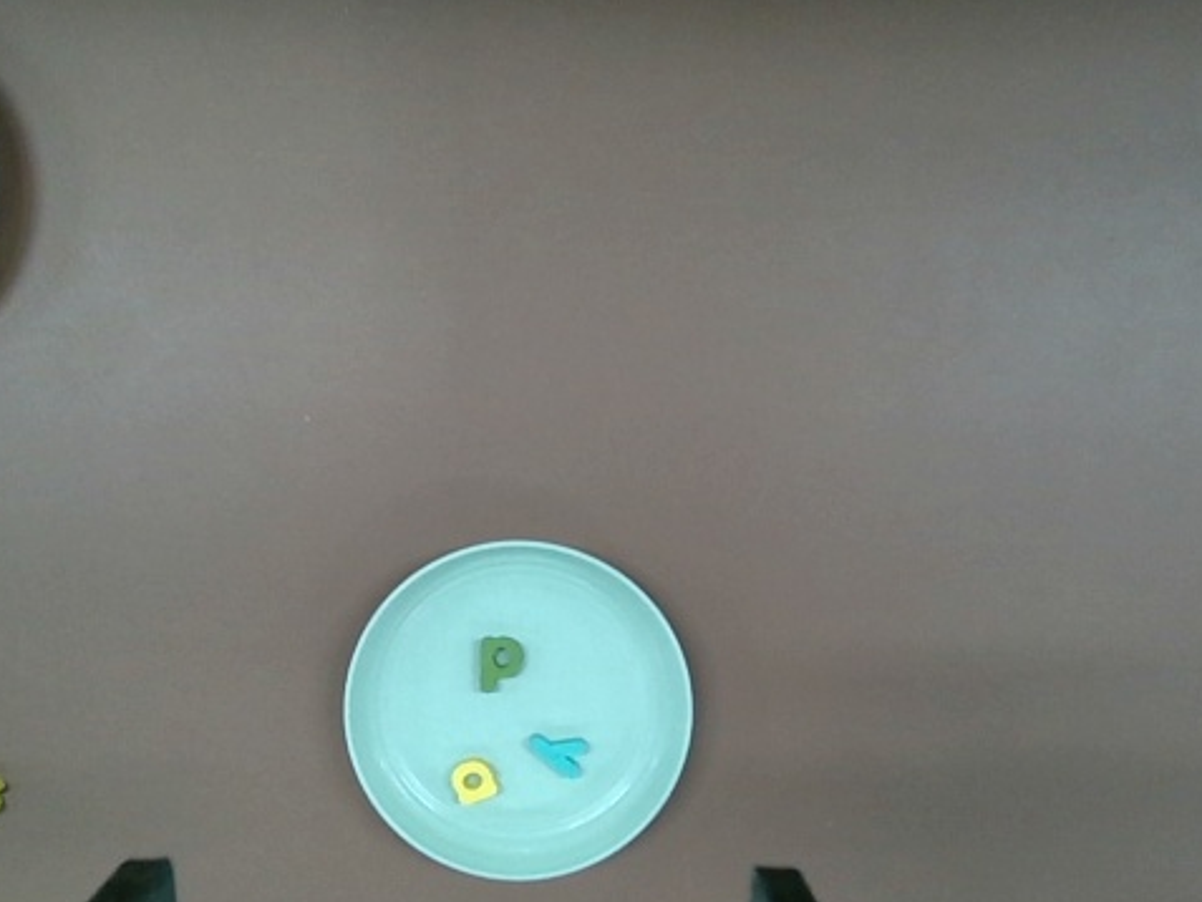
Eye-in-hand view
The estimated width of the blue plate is 198 millimeters.
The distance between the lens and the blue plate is 573 millimeters.
